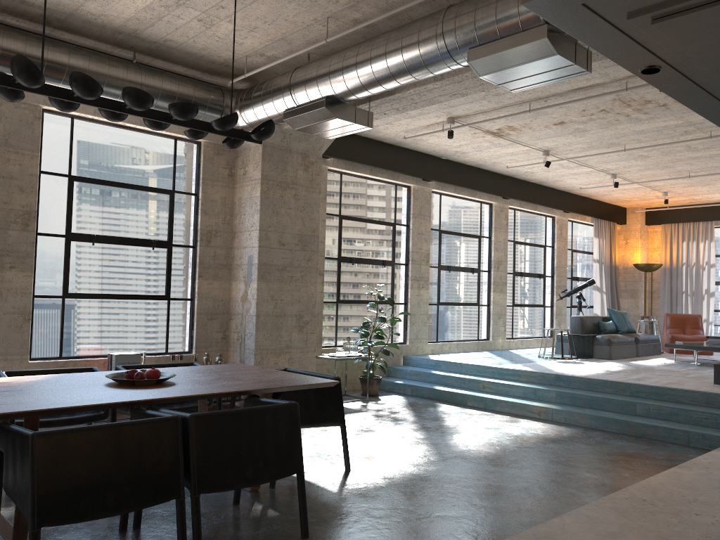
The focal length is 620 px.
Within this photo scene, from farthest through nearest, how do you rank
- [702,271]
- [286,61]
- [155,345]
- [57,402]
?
[702,271], [155,345], [286,61], [57,402]

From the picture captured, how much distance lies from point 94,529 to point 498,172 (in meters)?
9.24

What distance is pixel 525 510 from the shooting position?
13.3ft

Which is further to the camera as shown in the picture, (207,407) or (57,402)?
(207,407)

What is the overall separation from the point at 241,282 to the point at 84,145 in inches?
89.6

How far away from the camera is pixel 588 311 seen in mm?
14090

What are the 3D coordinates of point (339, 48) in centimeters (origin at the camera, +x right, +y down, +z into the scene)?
(-20, -218, 614)

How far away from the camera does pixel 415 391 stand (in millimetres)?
8617

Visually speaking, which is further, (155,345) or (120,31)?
(155,345)

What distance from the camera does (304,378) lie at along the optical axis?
4.48 metres

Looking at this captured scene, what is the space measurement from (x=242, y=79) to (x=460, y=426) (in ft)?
15.0

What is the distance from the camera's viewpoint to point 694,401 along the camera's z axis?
667 cm

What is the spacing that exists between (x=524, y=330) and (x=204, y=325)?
7047mm

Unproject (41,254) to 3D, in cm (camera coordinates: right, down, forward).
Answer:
(-320, -16, 626)

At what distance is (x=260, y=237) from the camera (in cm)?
729

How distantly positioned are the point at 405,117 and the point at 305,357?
3.29 metres

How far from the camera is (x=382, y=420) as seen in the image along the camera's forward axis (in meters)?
6.86

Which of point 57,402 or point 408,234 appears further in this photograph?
point 408,234

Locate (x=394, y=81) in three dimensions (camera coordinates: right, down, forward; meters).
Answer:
(0.29, -1.60, 5.29)

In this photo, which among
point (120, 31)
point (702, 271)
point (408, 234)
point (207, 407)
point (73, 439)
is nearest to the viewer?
point (73, 439)

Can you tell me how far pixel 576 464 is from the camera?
5.25m

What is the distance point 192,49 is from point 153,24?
1.99ft

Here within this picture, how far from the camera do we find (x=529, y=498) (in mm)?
4311
